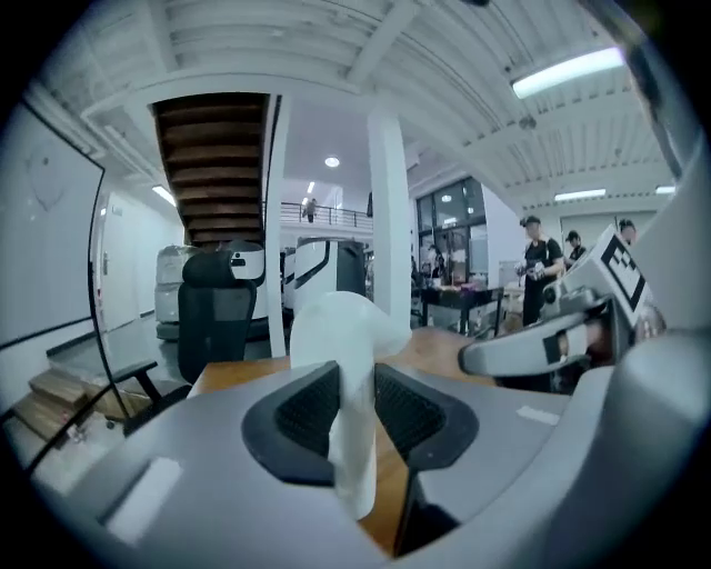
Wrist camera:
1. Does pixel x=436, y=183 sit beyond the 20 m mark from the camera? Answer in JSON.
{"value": false}
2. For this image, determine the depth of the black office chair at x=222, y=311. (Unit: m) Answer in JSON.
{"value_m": 0.65}
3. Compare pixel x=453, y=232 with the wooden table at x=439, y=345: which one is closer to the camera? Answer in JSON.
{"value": "wooden table at x=439, y=345"}
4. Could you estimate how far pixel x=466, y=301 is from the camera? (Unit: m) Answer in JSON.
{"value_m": 1.24}
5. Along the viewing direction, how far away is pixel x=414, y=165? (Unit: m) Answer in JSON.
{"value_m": 5.66}
